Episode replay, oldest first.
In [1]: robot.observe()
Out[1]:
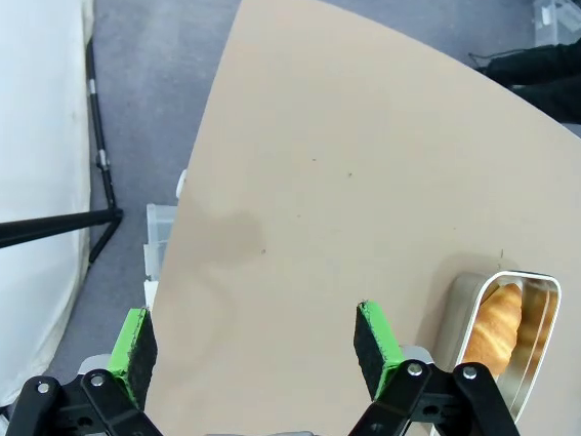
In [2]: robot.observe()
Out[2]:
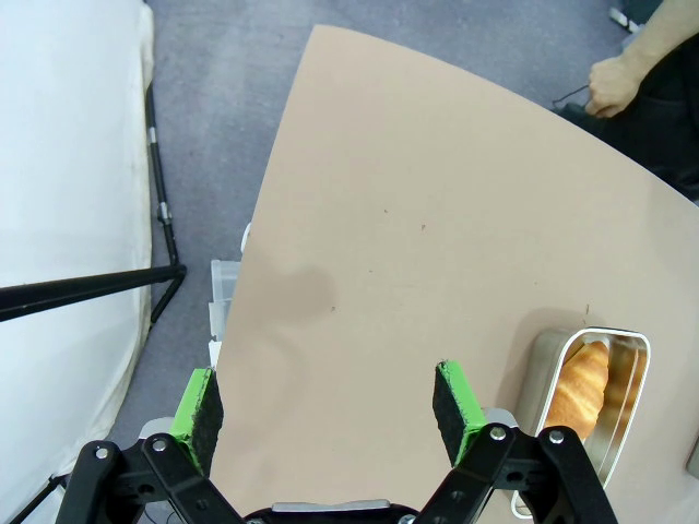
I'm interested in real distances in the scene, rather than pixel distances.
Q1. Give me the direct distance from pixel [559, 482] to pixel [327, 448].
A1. about 259 mm

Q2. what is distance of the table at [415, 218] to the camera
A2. about 304 mm

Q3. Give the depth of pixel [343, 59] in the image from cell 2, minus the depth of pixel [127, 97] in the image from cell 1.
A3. -770 mm

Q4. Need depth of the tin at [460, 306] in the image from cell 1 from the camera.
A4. about 306 mm

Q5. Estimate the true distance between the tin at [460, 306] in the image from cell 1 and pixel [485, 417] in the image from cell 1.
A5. about 253 mm

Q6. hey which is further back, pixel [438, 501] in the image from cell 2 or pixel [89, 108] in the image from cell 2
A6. pixel [89, 108] in the image from cell 2

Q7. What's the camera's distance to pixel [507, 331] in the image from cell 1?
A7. about 301 mm

